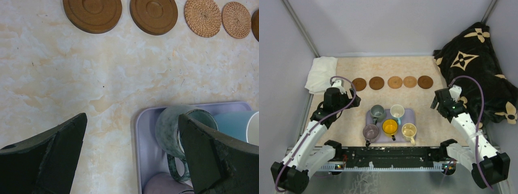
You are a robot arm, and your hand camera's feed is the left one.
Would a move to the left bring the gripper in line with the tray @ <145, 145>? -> No.
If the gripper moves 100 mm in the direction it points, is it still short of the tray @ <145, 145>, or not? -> No.
